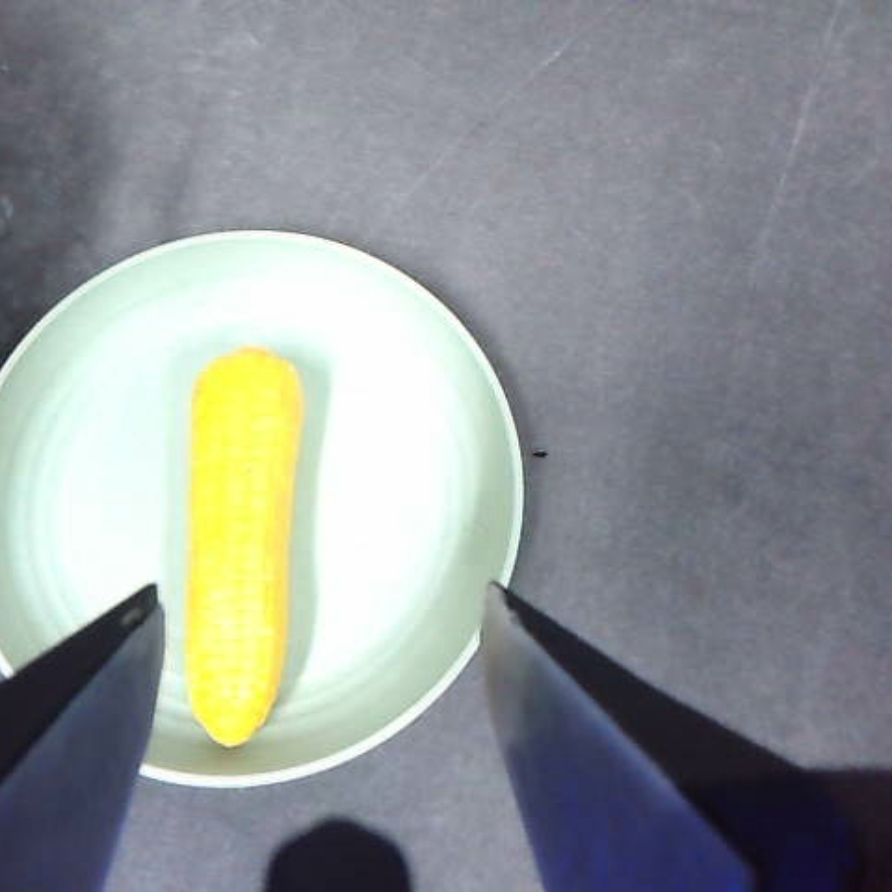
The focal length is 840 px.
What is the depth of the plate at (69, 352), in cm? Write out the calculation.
Real size ≈ 19.6 cm
Edge pixels: (22, 342), (468, 661)
Size in the image = sqrt((468 - 22)^2 + (661 - 342)^2) = 548 px
Distance from the camera = focal length * real size / size in the image = 840 * 19.6 / 548 = 30.0 cm
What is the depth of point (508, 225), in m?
0.345
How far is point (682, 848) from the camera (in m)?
0.076
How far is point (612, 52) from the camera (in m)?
0.367
